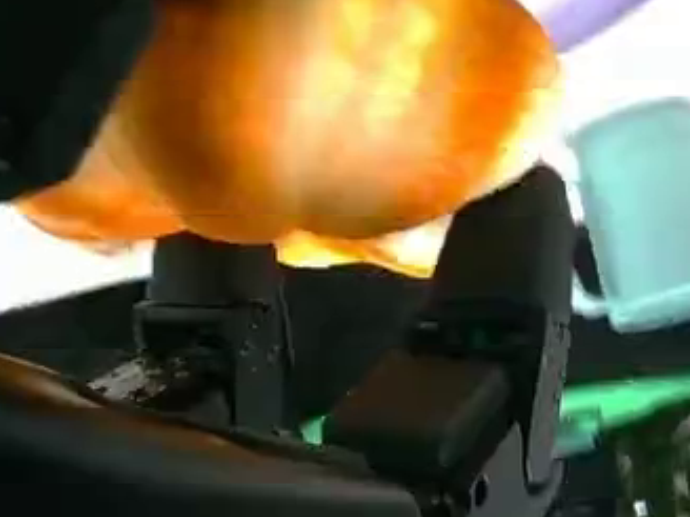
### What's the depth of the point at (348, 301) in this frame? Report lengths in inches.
approximately 31.1in

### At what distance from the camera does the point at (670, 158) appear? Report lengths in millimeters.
approximately 378mm

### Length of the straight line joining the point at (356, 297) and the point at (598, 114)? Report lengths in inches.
approximately 16.9in

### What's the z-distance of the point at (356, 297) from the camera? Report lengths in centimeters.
approximately 79.3cm

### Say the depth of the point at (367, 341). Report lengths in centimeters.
approximately 78.9cm

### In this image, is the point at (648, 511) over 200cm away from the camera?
yes

